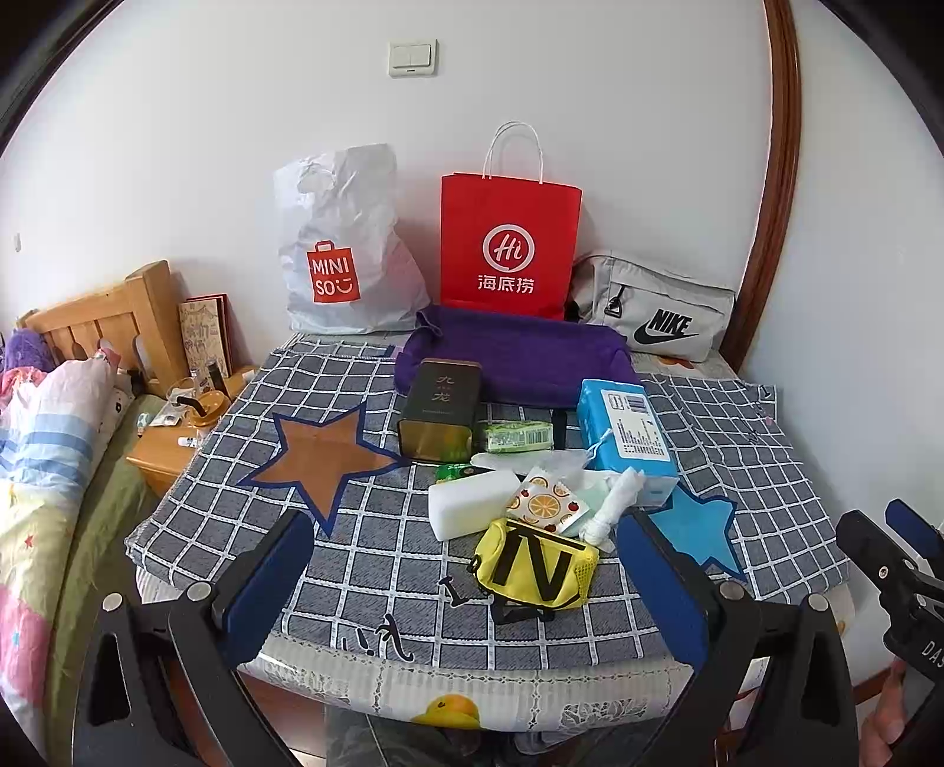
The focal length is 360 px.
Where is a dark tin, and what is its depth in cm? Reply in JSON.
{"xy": [440, 407], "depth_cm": 37.9}
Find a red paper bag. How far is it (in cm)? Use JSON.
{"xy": [511, 242], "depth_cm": 54.9}
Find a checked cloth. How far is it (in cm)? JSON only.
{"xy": [366, 549], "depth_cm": 31.0}
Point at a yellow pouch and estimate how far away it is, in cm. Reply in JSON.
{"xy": [534, 567], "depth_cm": 28.9}
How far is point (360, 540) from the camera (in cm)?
31.6
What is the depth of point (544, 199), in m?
0.499
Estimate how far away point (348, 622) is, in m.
0.249
